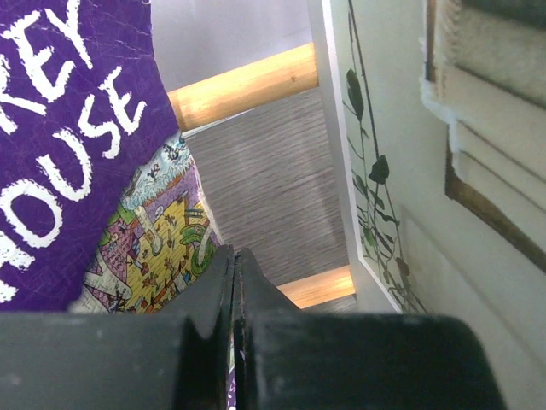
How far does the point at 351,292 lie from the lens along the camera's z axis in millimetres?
202

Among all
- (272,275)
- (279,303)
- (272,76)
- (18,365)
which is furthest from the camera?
(272,275)

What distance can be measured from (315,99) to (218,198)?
9.6 cm

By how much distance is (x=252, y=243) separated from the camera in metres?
0.25

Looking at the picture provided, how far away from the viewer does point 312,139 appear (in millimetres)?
255

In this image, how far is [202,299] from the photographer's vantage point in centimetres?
8.9

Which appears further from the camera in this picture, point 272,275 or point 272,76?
point 272,275

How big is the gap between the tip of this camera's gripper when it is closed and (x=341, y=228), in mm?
114

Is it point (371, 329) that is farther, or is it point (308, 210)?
point (308, 210)

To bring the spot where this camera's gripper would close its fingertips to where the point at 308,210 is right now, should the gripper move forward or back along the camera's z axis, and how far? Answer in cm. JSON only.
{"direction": "forward", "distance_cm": 9.9}

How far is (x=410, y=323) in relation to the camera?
35mm

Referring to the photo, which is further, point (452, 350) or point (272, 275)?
point (272, 275)

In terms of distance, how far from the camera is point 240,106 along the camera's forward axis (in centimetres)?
13.4

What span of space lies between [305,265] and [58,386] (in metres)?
0.22

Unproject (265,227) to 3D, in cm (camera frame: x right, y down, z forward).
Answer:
(-0.5, 1.5, 24.7)

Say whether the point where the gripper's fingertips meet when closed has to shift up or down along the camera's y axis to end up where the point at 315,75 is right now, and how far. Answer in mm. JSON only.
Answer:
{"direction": "up", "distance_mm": 66}

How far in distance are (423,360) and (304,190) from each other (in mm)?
218

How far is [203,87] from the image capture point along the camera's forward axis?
0.13 meters

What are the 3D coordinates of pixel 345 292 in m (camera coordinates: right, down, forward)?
(0.038, 0.047, 0.203)

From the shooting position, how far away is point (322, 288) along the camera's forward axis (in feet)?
0.66

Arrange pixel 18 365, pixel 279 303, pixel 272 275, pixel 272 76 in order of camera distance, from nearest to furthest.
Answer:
pixel 18 365
pixel 279 303
pixel 272 76
pixel 272 275

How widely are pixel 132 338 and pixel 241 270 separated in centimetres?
8.2

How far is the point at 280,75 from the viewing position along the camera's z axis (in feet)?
0.43

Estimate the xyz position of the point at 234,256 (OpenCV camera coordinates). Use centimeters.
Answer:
(-1.4, 1.8, 13.1)

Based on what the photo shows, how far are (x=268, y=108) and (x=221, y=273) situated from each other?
0.576 feet

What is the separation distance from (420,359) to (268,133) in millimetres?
234

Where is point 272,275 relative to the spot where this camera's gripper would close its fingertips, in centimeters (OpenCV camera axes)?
(1.6, 2.6, 9.4)
